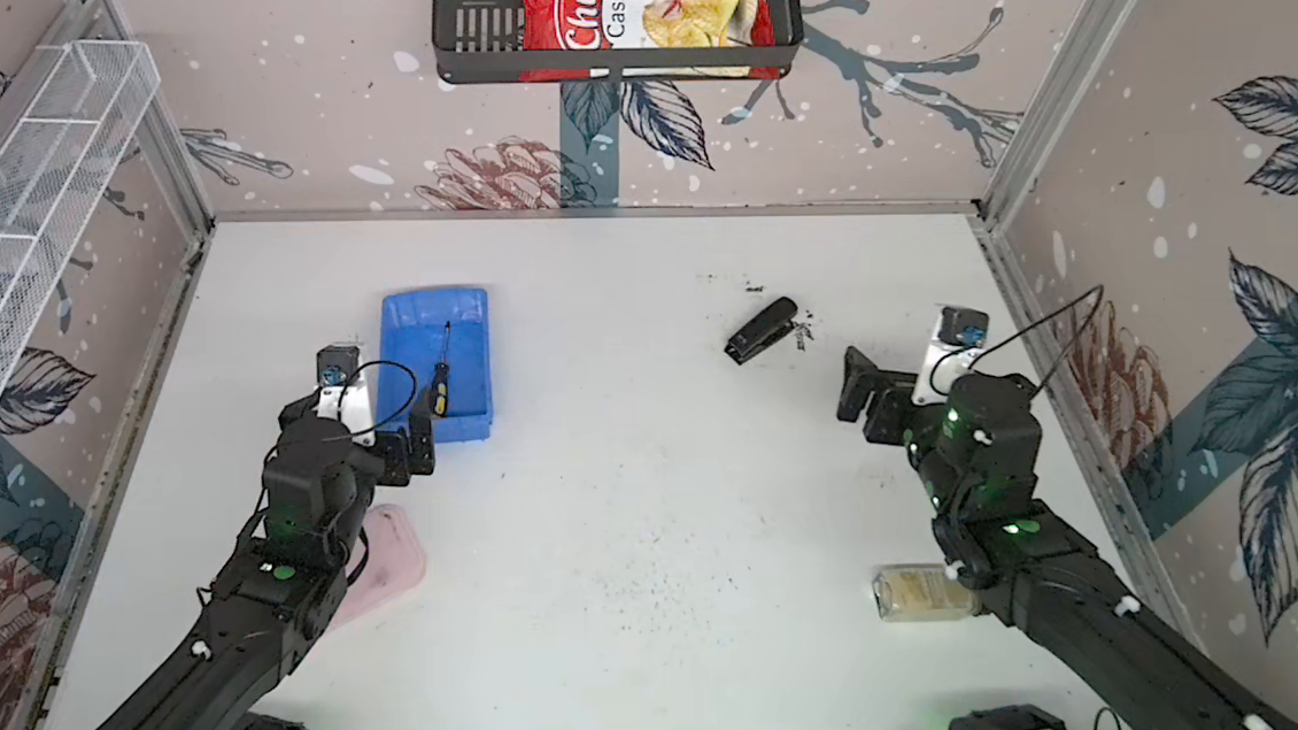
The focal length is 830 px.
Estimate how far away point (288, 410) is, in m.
0.773
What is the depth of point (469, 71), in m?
0.939
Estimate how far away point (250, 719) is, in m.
0.683
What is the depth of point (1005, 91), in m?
1.120
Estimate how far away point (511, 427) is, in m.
1.019
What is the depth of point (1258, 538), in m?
0.811
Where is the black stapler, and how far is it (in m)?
(773, 323), 1.060 m
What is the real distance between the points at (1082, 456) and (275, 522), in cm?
92.0
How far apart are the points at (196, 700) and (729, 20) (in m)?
0.771
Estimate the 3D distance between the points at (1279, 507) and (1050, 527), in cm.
35.7
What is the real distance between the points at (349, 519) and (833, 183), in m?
0.884
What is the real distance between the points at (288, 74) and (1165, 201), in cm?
105.4
